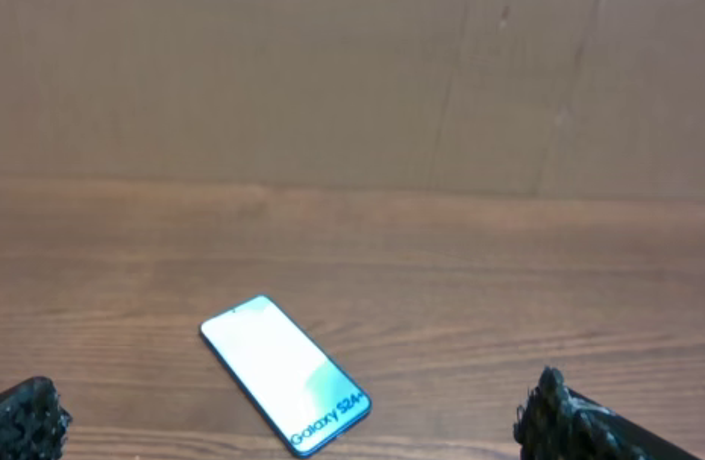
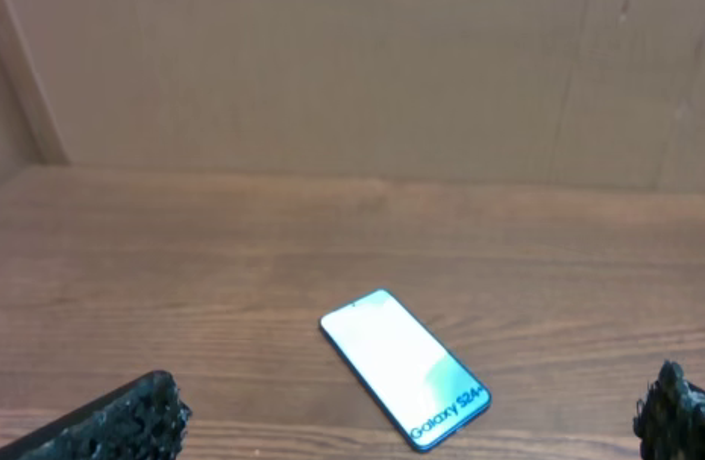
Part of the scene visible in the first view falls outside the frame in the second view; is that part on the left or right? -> right
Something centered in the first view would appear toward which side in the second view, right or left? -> right
